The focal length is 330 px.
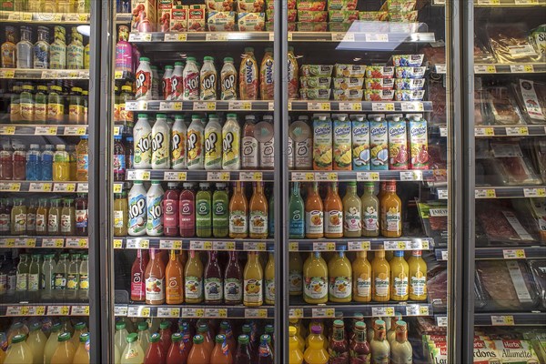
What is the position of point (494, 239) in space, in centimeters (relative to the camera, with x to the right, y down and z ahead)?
(124, 32, 186)

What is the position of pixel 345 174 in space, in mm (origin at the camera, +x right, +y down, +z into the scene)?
(389, -42, 1789)

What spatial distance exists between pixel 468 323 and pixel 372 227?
24.8 inches

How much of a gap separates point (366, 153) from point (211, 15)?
1.19 meters

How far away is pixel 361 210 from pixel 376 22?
107 centimetres

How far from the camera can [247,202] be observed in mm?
1933

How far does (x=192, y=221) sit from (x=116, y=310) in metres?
0.60

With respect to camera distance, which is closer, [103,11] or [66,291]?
[103,11]

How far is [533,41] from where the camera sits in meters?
1.96

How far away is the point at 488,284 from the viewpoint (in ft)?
6.19

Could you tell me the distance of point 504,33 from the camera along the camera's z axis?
2014mm

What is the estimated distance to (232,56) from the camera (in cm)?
201

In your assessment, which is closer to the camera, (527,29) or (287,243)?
(287,243)

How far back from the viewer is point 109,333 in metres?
1.62

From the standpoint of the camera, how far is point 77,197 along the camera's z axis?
1.99 meters

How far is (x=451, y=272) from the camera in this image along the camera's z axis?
1.61 metres

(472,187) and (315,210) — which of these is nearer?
(472,187)

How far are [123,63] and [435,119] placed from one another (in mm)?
1836

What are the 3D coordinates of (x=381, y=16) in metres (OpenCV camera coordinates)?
(0.64, -0.96, 1.94)

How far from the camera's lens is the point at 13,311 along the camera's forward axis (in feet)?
5.70

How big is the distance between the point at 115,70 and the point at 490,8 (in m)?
2.18
